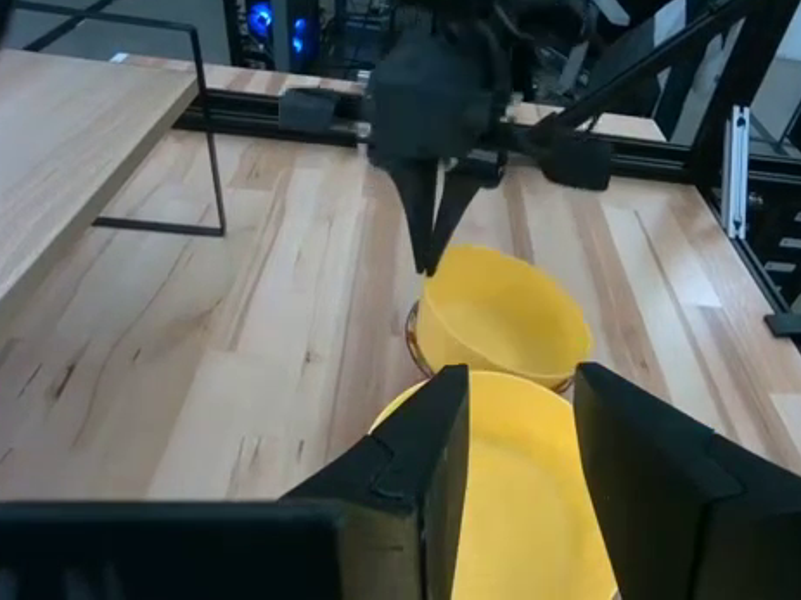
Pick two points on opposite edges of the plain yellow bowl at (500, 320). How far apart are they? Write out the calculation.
Physical span ≈ 11.2 cm
Opposite edges: (421, 303), (587, 328)
Span in the image = √((587 - 421)² + (328 - 303)²) = 168 px
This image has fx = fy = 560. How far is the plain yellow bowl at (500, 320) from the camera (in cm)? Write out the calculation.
Depth = focal length · physical span / span in the image = 560 · 11.2 / 168 = 37.3 cm
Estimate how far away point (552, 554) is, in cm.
26.1
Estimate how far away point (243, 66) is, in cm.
241.8
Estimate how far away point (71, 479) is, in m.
0.321
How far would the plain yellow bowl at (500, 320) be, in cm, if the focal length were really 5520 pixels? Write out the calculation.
Depth = focal length · physical span / span in the image = 5520 · 11.2 / 168 = 368.0 cm
